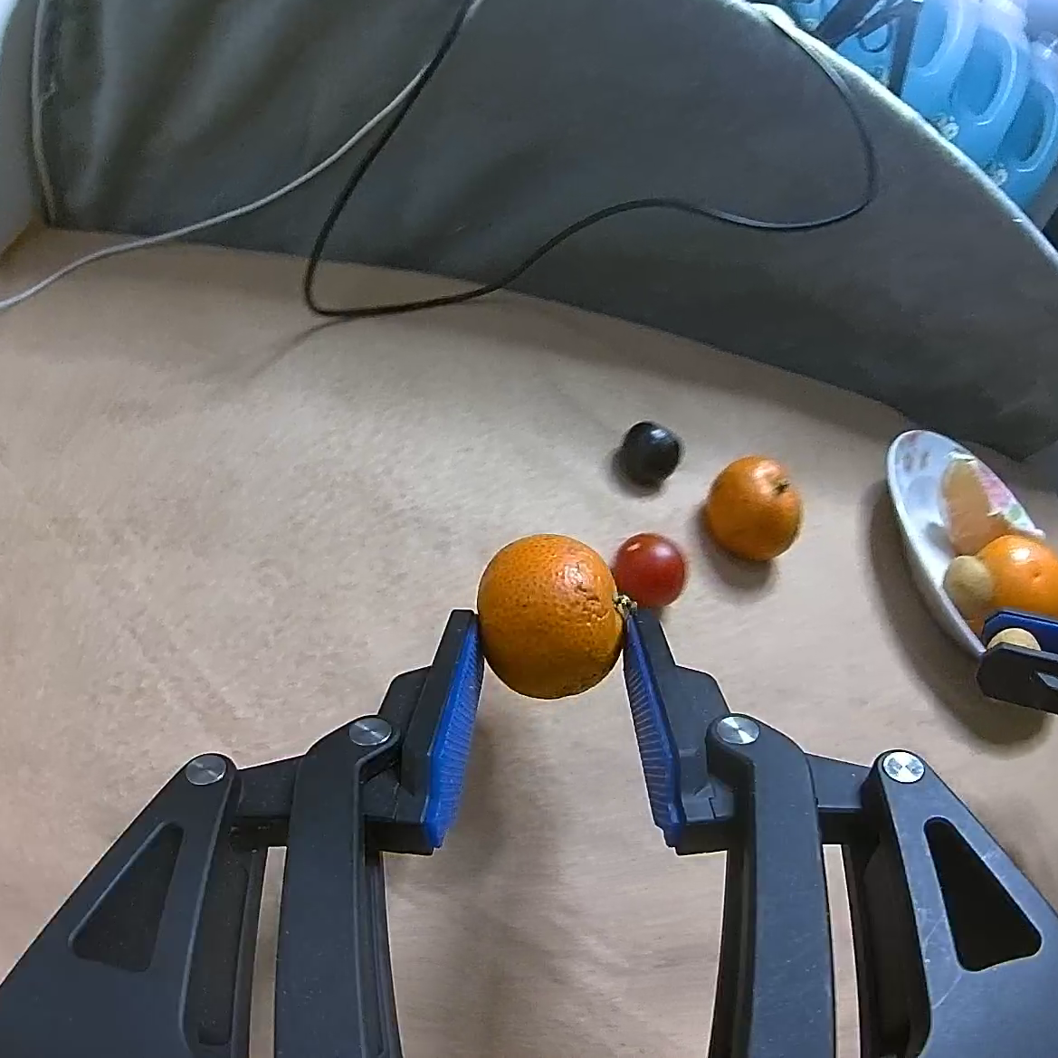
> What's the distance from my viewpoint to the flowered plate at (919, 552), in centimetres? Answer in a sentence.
Seen from the camera, the flowered plate at (919, 552) lies at a depth of 21.3 centimetres.
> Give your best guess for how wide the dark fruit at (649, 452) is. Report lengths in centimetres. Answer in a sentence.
The breadth of the dark fruit at (649, 452) is about 2.5 centimetres.
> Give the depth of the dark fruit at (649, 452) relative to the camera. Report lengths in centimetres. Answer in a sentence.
The depth of the dark fruit at (649, 452) is 21.5 centimetres.
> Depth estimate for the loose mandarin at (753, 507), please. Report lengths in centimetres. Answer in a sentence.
The distance from the camera to the loose mandarin at (753, 507) is 19.9 centimetres.
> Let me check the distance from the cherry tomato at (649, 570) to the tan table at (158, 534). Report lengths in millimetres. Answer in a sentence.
The distance separating the cherry tomato at (649, 570) and the tan table at (158, 534) is roughly 155 millimetres.
